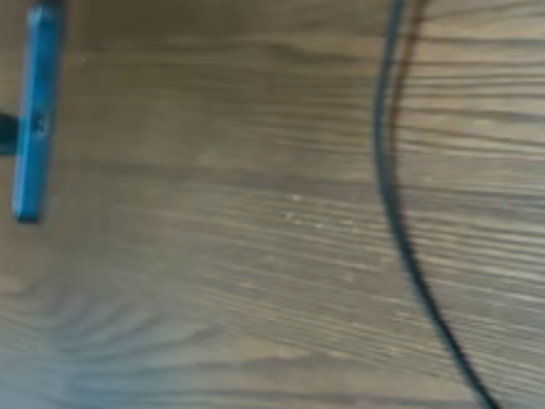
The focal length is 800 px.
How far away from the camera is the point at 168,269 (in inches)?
18.92

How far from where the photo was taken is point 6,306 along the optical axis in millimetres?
606

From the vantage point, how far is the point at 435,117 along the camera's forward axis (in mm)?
351

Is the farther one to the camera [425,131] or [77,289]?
[77,289]

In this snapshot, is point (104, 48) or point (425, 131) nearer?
point (425, 131)

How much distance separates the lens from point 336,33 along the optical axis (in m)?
0.380

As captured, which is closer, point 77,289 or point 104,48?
point 104,48

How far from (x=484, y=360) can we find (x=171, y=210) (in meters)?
0.206

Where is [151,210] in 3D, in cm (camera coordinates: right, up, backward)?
(-7.0, -0.3, -48.5)

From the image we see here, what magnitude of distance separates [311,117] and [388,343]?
116mm

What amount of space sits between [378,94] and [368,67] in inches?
0.88

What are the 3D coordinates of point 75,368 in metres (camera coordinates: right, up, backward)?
(-0.130, -0.109, -0.555)

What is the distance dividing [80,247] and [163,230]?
0.275 ft

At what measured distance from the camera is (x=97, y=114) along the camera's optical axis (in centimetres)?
50.8

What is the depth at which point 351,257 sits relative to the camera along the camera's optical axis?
15.40 inches

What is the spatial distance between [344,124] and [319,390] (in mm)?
138

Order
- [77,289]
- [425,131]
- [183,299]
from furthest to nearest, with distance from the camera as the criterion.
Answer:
[77,289] > [183,299] > [425,131]

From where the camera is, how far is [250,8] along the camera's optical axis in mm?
415

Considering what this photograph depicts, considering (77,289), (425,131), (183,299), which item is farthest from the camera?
(77,289)

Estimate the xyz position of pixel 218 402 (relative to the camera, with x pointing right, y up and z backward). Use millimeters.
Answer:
(-29, -112, -466)

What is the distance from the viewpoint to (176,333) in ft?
1.588

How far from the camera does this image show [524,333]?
334 mm

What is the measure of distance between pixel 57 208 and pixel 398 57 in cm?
28.3
